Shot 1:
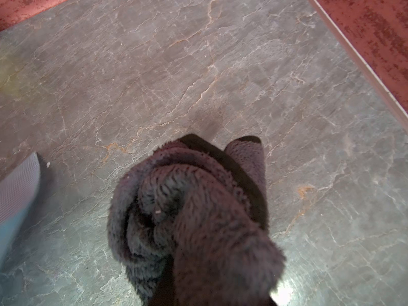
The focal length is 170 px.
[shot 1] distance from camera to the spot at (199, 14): 0.283 meters
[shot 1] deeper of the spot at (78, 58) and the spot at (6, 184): The spot at (78, 58)
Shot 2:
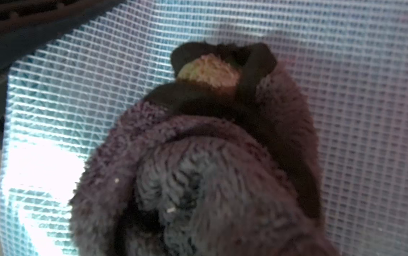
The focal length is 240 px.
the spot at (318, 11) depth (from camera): 0.083 meters
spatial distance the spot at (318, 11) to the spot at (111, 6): 0.083 meters
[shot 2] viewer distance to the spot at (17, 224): 0.121 meters
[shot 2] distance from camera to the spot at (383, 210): 0.085 meters
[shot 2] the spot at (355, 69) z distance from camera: 0.081 meters
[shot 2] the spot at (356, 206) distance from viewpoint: 0.088 meters
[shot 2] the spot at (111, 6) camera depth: 0.104 meters
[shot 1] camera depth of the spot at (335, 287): 0.189 meters
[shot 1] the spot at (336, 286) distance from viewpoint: 0.189 meters
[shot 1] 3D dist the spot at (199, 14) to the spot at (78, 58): 0.216 meters
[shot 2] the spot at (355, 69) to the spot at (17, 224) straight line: 0.155 meters
